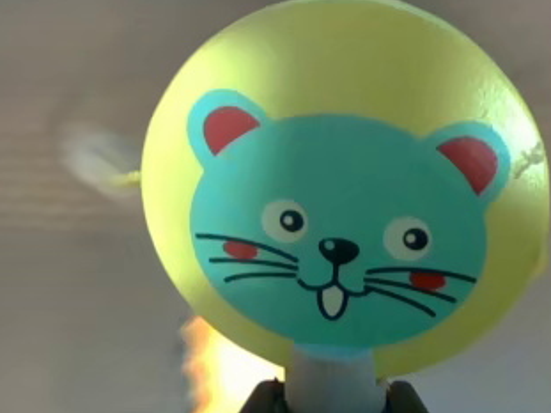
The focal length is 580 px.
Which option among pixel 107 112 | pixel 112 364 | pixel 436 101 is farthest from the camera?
pixel 107 112

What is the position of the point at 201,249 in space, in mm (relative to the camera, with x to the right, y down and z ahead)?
(-11, 6, 86)

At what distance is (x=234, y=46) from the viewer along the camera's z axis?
7.9 cm

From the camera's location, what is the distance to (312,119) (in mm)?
78

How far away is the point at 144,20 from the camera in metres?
0.358

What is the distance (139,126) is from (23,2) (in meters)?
0.113

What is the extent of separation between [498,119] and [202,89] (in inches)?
1.60

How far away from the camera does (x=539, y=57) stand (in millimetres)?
318

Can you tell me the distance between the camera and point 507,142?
0.076m

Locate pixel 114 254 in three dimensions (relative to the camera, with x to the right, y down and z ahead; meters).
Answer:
(-0.091, 0.027, 0.338)

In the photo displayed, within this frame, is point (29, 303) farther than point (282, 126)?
Yes

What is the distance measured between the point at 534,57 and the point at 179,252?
297mm

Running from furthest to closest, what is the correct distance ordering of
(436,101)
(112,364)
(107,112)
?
1. (107,112)
2. (112,364)
3. (436,101)

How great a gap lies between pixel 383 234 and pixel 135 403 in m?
0.279

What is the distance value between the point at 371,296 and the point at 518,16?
299 mm

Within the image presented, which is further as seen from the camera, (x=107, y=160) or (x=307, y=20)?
(x=107, y=160)

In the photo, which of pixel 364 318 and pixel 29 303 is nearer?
pixel 364 318

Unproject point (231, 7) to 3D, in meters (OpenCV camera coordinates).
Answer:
(-0.026, -0.120, 0.351)

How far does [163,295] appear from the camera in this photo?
1.081 feet

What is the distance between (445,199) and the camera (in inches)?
3.06

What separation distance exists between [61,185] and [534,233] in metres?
0.315

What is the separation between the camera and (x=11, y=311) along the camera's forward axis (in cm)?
34.2

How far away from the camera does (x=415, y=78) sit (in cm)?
7.5
